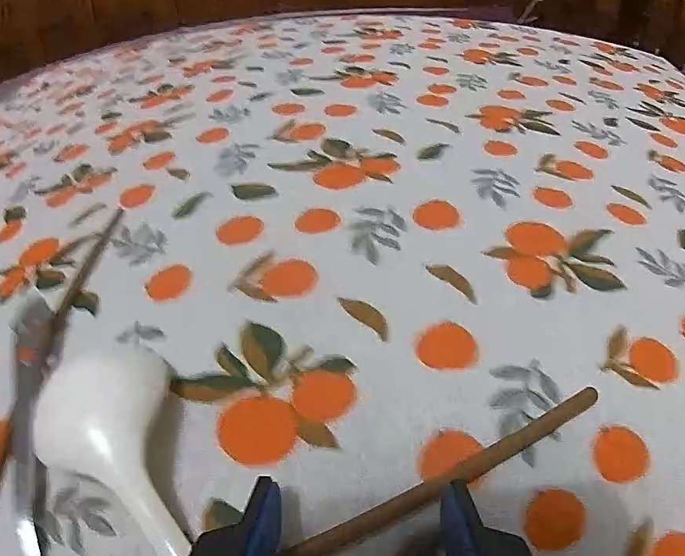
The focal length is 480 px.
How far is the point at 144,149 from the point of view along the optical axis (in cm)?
29.4

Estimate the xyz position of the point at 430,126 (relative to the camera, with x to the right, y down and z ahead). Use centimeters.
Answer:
(5.2, -9.4, 28.0)

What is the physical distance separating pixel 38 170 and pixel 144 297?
210 millimetres

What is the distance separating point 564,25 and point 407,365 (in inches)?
29.96

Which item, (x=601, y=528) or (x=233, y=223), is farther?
(x=233, y=223)

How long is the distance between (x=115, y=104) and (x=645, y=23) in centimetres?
76.5

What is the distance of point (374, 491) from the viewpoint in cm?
12.3

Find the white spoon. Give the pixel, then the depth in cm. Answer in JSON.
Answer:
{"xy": [107, 411], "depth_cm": 13.0}

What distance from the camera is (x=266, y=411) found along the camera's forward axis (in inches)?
5.71

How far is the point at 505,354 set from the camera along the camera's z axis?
0.154 m

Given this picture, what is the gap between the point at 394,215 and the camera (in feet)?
0.699

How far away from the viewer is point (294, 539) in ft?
0.374

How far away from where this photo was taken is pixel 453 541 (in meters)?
0.093

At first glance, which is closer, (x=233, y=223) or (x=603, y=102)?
(x=233, y=223)

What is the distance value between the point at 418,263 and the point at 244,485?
107 mm

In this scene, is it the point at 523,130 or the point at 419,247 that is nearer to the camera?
the point at 419,247

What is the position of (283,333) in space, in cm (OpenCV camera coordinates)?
(-2.1, 1.9, 16.8)

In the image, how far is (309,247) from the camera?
0.200 m
